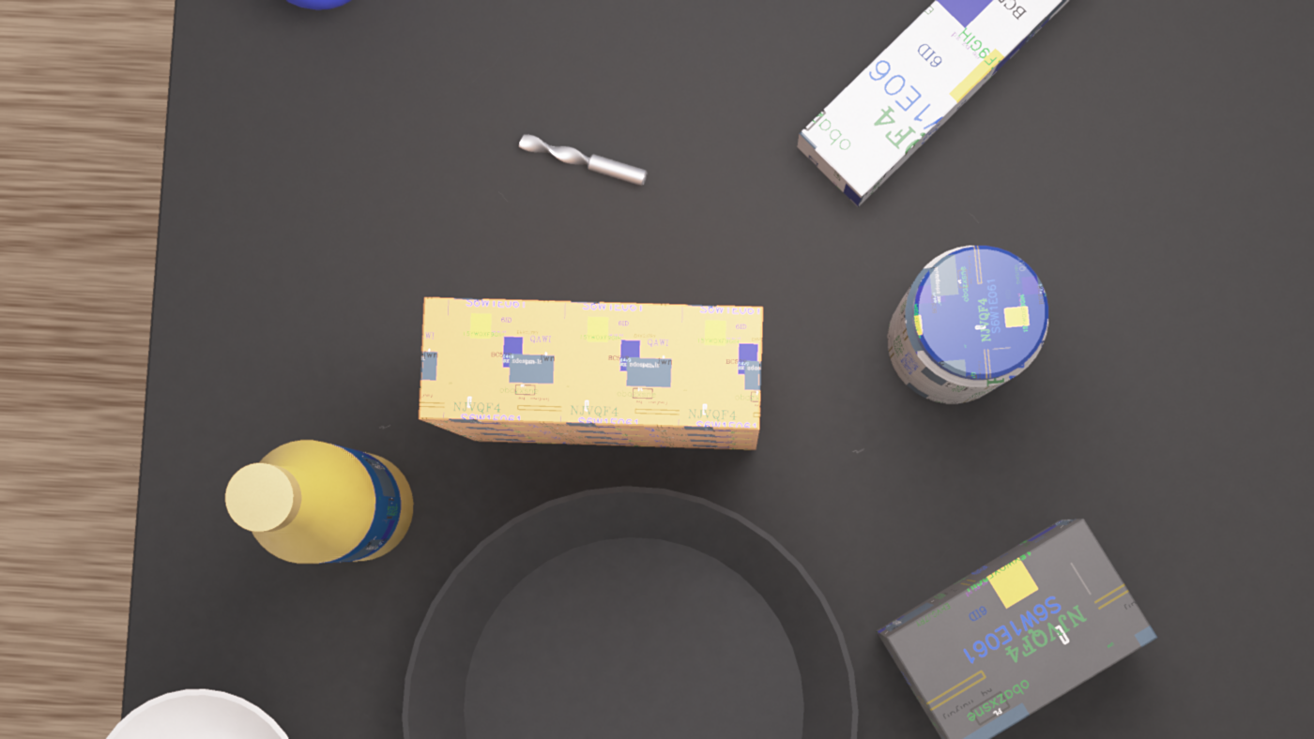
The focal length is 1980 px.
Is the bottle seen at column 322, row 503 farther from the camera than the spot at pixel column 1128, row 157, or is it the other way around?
The spot at pixel column 1128, row 157
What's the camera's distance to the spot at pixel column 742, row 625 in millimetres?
Approximately 1083 mm
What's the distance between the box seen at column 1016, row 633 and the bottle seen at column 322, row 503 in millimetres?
Approximately 354 mm
